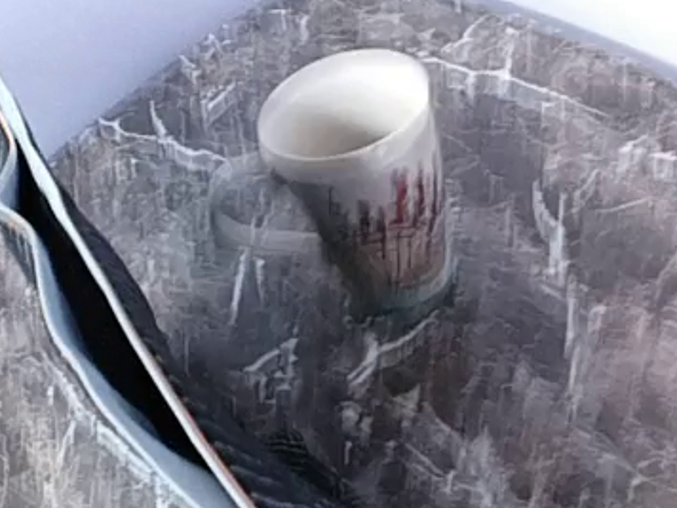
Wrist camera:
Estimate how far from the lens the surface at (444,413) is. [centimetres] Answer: I'd say 35.6 centimetres.
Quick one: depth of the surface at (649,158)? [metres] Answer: 0.429 metres.
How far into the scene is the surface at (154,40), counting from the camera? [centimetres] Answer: 75.1 centimetres or so.
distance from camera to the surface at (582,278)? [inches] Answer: The surface at (582,278) sits about 15.1 inches away.
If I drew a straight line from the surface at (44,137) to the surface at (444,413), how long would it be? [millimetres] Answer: That's roughly 593 millimetres.
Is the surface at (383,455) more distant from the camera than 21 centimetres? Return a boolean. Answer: True
